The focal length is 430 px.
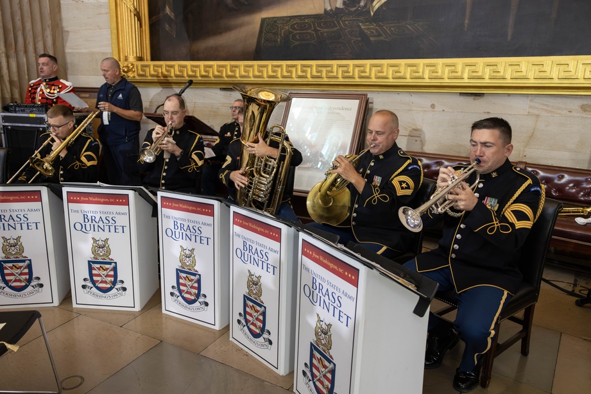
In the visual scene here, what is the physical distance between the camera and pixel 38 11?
22.5 ft

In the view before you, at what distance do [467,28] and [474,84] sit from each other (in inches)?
23.3

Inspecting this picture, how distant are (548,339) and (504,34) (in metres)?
3.00

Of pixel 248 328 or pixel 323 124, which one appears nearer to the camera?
pixel 248 328

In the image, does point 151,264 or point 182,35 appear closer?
point 151,264

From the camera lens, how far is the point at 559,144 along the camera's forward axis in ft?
14.6

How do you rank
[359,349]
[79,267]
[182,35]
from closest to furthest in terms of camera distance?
[359,349] → [79,267] → [182,35]

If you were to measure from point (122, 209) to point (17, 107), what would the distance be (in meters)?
3.66

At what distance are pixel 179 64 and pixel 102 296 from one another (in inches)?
167

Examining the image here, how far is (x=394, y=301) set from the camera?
70.6 inches

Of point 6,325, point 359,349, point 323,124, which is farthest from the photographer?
point 323,124

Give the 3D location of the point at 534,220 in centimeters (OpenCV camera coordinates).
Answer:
(130, 13, 236)

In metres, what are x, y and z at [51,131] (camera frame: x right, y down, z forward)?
(-2.25, -0.60, 3.91)

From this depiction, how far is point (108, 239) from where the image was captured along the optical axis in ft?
9.97

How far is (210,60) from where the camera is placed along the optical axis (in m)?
6.28

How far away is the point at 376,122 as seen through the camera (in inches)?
119

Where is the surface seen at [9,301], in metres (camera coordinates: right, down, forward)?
(-2.12, 0.78, 3.15)

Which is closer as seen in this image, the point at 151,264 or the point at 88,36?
the point at 151,264

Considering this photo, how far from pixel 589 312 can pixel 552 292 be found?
0.38 m

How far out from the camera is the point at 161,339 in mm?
2846

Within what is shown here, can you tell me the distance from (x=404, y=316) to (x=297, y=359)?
726 mm

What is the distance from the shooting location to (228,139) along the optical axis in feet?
17.1

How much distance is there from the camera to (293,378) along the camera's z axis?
2422 mm
